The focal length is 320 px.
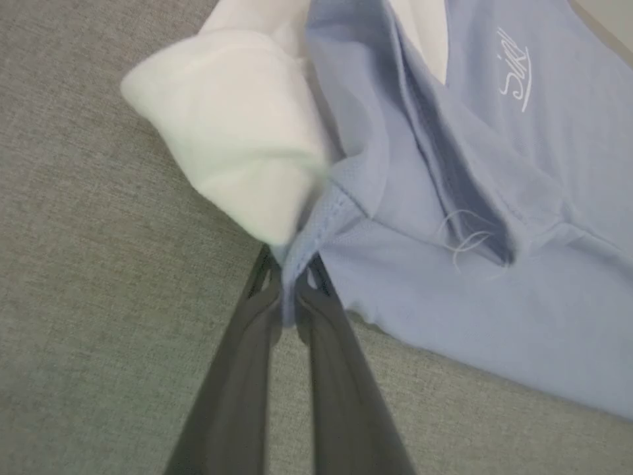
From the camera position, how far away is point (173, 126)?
91 mm

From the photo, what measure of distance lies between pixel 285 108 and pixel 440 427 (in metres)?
0.16

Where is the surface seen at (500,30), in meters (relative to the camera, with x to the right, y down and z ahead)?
(0.117, -0.132, 0.208)

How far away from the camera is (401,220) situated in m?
0.14

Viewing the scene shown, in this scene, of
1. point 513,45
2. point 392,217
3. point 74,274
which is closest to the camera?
point 74,274

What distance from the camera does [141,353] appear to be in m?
0.11

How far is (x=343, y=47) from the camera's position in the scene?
13.2 centimetres

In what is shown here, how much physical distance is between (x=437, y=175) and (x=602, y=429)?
7.89 inches

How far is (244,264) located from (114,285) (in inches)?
1.93

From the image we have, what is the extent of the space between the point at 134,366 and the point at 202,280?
40 mm

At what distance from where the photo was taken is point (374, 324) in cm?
14.7

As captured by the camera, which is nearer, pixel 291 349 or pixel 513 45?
pixel 291 349

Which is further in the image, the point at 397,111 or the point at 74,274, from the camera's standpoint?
the point at 397,111

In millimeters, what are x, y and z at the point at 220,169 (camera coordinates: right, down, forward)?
(-30, -21, 96)

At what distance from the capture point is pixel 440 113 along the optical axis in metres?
0.14

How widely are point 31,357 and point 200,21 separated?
14.9cm

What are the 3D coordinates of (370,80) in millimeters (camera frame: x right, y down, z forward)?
(23, -67, 137)

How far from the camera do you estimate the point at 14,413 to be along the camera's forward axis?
9.8 cm

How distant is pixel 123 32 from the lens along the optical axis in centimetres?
11.8

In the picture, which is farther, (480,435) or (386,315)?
(480,435)

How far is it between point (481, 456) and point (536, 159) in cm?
16.8

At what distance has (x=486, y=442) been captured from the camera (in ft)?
0.57

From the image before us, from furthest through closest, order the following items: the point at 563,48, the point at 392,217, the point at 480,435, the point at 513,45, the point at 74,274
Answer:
the point at 563,48
the point at 513,45
the point at 480,435
the point at 392,217
the point at 74,274
